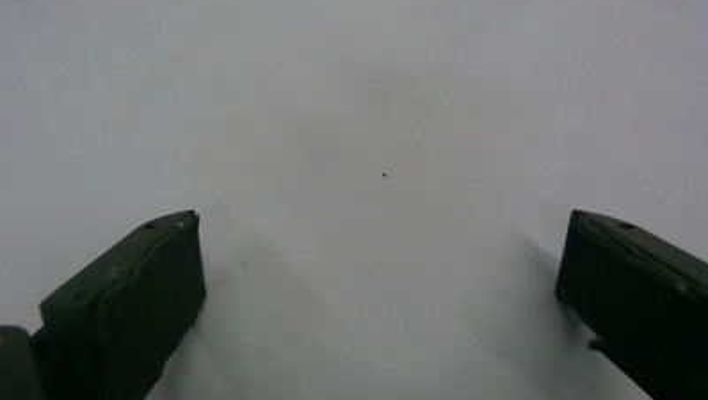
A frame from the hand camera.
The surface at (x=477, y=15) from the surface at (x=379, y=377), distance? In millimetres, please.

130 mm

The surface at (x=696, y=182) from the surface at (x=107, y=29), distance? In millimetres, please.

202 mm

The surface at (x=68, y=25) from the surface at (x=144, y=239), distance? In millimetres, please.

121 mm

Is it the surface at (x=477, y=15) or the surface at (x=431, y=292) that's farther from the camera?

the surface at (x=477, y=15)

Give me the range from the camera to the surface at (x=379, y=377). In millimetres, please.

89 mm

